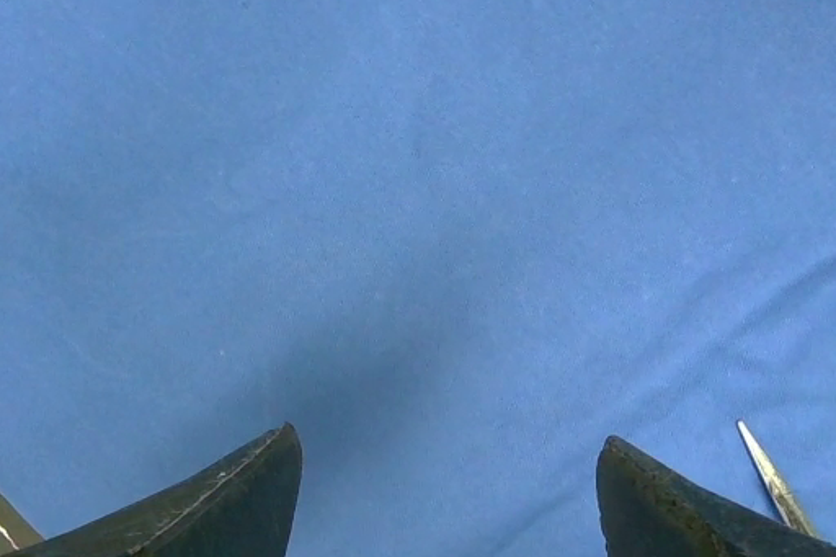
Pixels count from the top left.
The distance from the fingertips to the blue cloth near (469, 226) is 10.2 cm.
